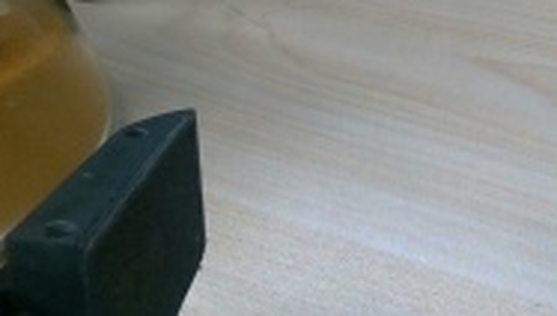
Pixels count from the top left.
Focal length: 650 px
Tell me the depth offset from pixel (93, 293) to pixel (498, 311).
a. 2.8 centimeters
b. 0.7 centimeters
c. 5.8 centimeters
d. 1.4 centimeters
c
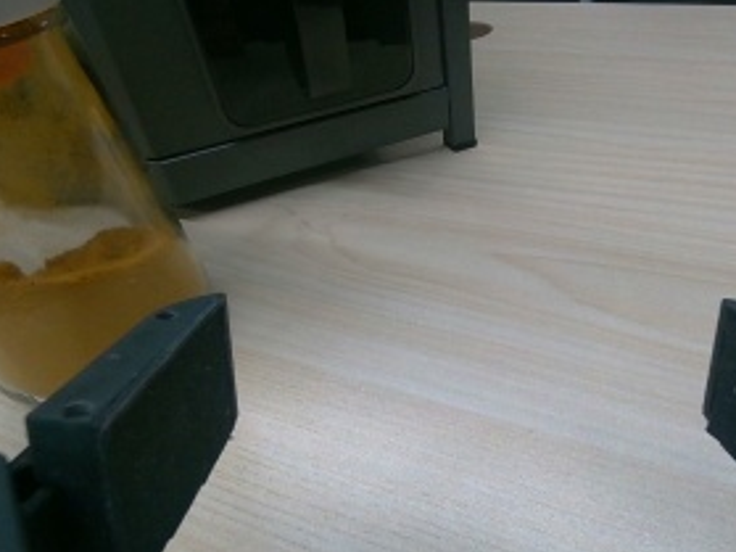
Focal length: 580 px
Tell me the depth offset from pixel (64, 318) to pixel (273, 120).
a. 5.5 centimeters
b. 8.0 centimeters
b
